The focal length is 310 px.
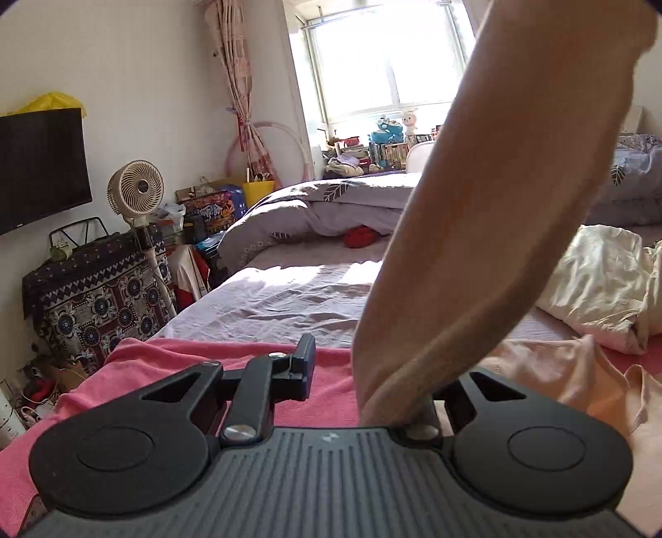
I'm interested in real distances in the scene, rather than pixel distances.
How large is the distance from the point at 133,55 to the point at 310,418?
224.1 centimetres

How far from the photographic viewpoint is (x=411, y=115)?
2.547 meters

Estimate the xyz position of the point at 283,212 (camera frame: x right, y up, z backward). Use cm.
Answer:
(-14.9, 17.4, -91.7)

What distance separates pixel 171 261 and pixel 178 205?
420 millimetres

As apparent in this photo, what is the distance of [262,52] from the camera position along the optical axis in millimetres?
2019

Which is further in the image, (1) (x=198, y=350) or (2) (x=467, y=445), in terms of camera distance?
(1) (x=198, y=350)

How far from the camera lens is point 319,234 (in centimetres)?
92.8

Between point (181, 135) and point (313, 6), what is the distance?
180.0 centimetres

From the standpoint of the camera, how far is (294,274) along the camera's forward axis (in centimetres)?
72.4

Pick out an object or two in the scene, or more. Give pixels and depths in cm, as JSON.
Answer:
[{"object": "grey sheet", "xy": [290, 299], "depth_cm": 59.1}, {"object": "pink blanket", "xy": [173, 351], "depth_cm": 42.7}, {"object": "fan", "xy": [135, 194], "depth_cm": 111.3}, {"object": "cream quilt", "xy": [595, 281], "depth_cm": 32.1}]

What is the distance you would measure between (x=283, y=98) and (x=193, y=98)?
0.719 metres

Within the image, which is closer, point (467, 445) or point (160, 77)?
point (467, 445)

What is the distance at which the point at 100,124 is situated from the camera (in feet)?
3.942

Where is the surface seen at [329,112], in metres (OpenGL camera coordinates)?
(-0.038, 1.557, -2.785)

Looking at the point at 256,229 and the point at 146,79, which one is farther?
the point at 146,79

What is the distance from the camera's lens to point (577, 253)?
38.5cm

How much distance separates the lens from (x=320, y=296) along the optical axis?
574mm

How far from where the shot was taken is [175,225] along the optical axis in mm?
1579
